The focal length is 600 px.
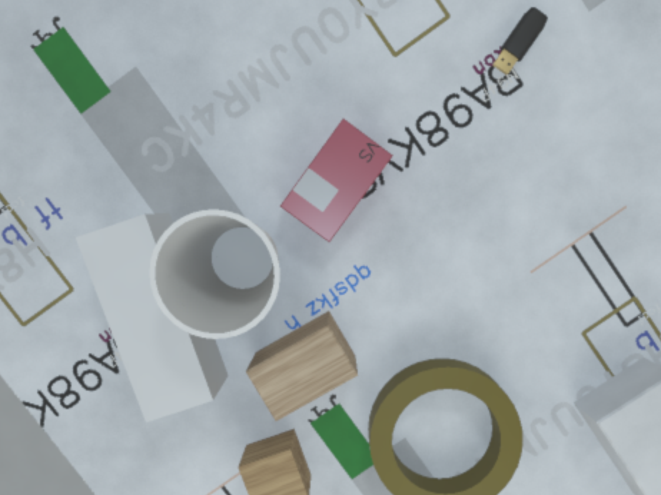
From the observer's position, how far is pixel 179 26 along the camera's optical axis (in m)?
0.41

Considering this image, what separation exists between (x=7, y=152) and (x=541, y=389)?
1.366 feet

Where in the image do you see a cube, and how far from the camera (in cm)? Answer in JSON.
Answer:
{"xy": [275, 472], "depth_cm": 39.9}

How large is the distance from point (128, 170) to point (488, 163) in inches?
9.96

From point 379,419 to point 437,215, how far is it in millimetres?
149

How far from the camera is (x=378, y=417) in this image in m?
0.41

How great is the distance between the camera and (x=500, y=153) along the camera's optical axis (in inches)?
16.50

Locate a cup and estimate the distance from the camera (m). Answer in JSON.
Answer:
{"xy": [215, 273], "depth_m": 0.421}

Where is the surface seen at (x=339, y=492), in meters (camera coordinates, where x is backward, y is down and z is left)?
(-0.439, 0.183, -0.007)

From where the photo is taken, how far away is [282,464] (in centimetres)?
39.9

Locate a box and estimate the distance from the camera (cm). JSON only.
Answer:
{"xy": [336, 180], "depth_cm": 39.3}

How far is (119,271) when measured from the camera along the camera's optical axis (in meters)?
0.37

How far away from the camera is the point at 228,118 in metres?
0.42

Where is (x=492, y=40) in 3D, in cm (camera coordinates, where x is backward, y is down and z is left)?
(-41.3, -14.2, -11.2)

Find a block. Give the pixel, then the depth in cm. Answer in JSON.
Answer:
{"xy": [302, 366], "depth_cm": 37.9}

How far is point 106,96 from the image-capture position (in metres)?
0.42

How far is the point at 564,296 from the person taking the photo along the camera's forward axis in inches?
16.79

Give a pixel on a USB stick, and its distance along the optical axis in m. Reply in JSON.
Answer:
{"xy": [521, 39], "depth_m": 0.403}
